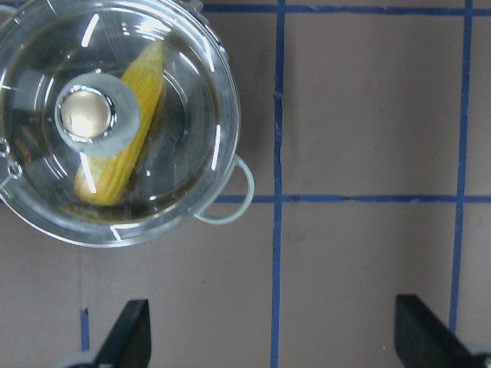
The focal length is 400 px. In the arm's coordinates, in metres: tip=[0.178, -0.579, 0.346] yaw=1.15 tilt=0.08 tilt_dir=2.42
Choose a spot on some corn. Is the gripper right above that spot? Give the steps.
Corn: pixel (102, 179)
Where the gripper would land: (244, 202)
Offset right in the picture ≈ -0.147 m
Offset up in the picture ≈ 0.038 m
Picture right, in the arm's axes = (cos(yaw), sin(yaw)) = (cos(1.15), sin(1.15)) = (0.408, 0.913)
Picture up, in the arm's axes = (-sin(yaw), cos(yaw)) = (-0.913, 0.408)
Move = offset right × picture right + offset up × picture up = -0.147 × (0.408, 0.913) + 0.038 × (-0.913, 0.408) = (-0.095, -0.119) m
New position = tip + move = (0.178, -0.579) + (-0.095, -0.119) = (0.083, -0.698) m
Distance to move = √((-0.095)² + (-0.119)²) = 0.152 m
Lined up (within 0.02 m)? 0.152 ≥ 0.02, so no
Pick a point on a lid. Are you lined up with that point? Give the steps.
Lid: pixel (104, 101)
Where the gripper would land: (244, 202)
Offset right in the picture ≈ -0.111 m
Offset up in the picture ≈ 0.104 m
Picture right, in the arm's axes = (cos(yaw), sin(yaw)) = (cos(1.15), sin(1.15)) = (0.408, 0.913)
Picture up, in the arm's axes = (-sin(yaw), cos(yaw)) = (-0.913, 0.408)
Move = offset right × picture right + offset up × picture up = -0.111 × (0.408, 0.913) + 0.104 × (-0.913, 0.408) = (-0.140, -0.059) m
New position = tip + move = (0.178, -0.579) + (-0.140, -0.059) = (0.038, -0.638) m
Distance to move = √((-0.140)² + (-0.059)²) = 0.152 m
Lined up (within 0.02 m)? 0.152 ≥ 0.02, so no
